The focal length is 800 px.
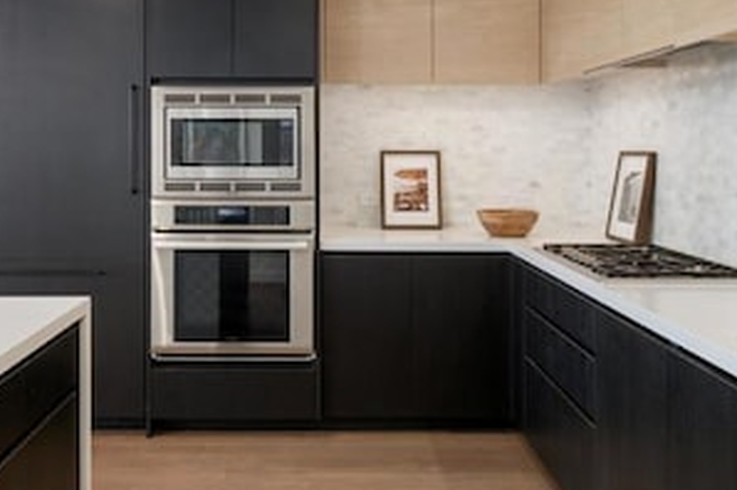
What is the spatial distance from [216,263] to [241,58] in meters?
0.98

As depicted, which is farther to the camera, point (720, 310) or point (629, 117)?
point (629, 117)

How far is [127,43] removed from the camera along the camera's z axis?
12.2 feet

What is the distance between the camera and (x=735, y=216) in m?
2.83

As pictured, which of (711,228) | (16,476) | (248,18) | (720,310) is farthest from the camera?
(248,18)

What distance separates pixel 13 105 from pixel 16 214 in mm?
513

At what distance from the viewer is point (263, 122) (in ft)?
12.3

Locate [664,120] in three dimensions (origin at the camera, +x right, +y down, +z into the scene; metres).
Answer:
(1.28, -0.55, 3.40)

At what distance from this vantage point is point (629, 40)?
113 inches

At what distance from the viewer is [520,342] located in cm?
365

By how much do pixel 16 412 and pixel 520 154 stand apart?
3.10m

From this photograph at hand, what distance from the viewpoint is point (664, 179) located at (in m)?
3.45

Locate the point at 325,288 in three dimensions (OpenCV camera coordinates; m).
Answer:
(-0.20, 0.19, 3.83)

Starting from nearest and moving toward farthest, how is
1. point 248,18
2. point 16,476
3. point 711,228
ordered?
point 16,476
point 711,228
point 248,18

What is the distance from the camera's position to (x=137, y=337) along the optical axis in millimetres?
3867

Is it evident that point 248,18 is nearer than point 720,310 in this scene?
No

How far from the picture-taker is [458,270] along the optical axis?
3805 millimetres

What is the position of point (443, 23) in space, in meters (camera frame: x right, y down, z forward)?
(0.39, -1.14, 3.99)

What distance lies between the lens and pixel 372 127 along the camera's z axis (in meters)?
4.29

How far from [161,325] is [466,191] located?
5.65ft

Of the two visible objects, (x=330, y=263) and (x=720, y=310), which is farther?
(x=330, y=263)

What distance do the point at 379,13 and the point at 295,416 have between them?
203cm

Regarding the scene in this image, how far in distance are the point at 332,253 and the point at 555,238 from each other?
1.14 metres
